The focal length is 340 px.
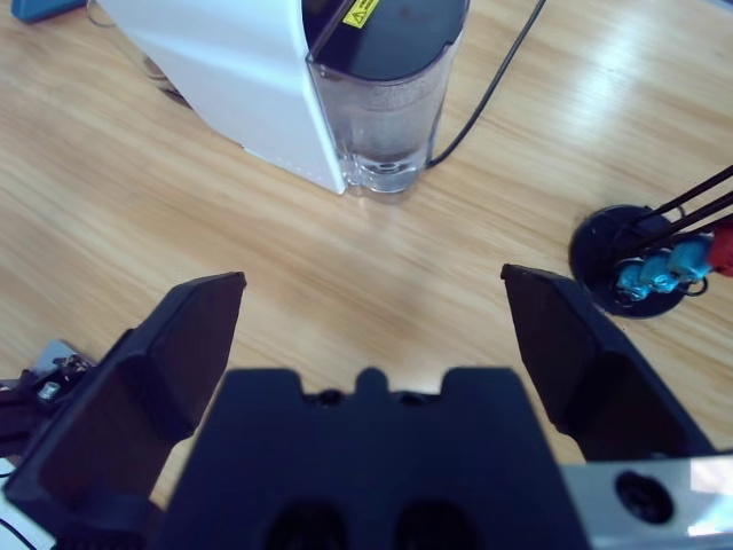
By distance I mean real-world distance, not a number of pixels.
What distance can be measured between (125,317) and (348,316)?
9.05 inches

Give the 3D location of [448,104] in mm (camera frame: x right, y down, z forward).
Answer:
(79, -201, 368)

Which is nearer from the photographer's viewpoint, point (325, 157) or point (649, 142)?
point (325, 157)

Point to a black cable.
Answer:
[493,86]

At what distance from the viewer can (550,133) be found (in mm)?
355

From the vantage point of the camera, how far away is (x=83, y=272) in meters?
0.359

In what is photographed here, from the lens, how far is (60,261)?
0.363m

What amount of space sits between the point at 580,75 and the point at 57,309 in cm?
61.3

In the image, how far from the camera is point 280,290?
13.47 inches

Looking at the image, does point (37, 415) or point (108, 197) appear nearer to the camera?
point (37, 415)

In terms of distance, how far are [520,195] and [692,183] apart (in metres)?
0.173

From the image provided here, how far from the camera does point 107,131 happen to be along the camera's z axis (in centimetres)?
39.0

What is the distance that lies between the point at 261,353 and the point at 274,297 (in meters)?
0.056

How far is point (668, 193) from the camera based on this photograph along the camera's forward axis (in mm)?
335

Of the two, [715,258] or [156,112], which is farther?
[156,112]

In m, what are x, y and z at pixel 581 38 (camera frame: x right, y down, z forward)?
(0.230, -0.282, 0.373)

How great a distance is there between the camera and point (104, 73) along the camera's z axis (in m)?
0.405

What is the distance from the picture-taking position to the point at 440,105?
255 millimetres
